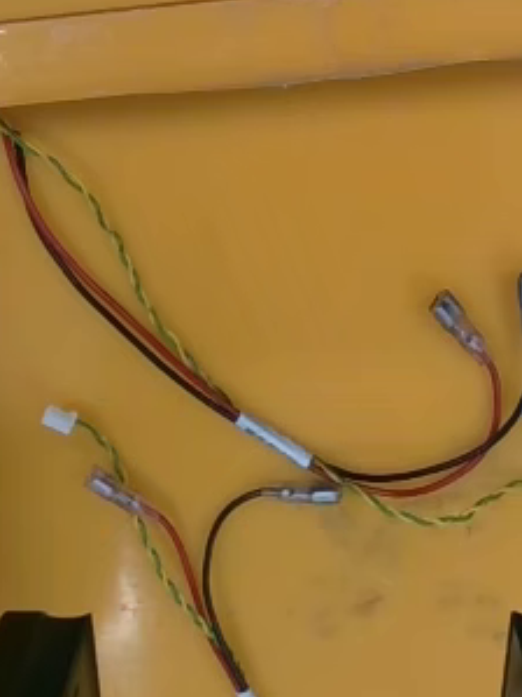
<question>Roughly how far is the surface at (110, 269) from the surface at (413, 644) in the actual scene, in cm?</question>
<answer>Somewhere around 14.0 centimetres.</answer>
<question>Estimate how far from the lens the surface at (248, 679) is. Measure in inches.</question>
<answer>I'd say 11.6 inches.</answer>
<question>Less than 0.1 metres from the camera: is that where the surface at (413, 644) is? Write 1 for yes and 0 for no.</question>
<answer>0</answer>
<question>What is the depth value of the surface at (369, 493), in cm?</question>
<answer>The camera is 26.4 centimetres from the surface at (369, 493).</answer>
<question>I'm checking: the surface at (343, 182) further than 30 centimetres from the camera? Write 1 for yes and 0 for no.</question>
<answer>0</answer>
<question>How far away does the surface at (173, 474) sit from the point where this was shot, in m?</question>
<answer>About 0.270 metres.</answer>
